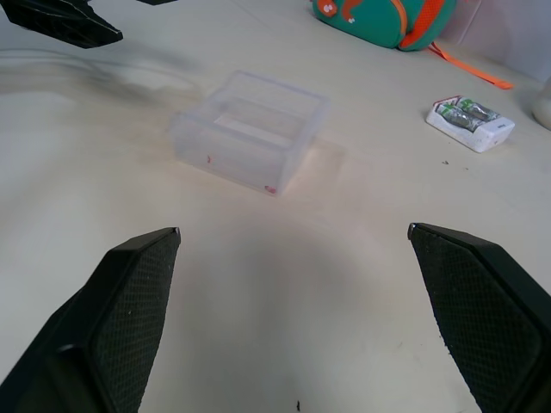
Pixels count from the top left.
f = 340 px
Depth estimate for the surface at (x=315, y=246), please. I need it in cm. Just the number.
21.9

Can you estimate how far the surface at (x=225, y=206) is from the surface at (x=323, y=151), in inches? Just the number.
4.7

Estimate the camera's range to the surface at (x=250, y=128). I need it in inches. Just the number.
12.4

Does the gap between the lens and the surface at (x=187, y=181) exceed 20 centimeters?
Yep.

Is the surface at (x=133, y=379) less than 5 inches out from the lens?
Yep.

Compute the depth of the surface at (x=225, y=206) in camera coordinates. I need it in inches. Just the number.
9.3

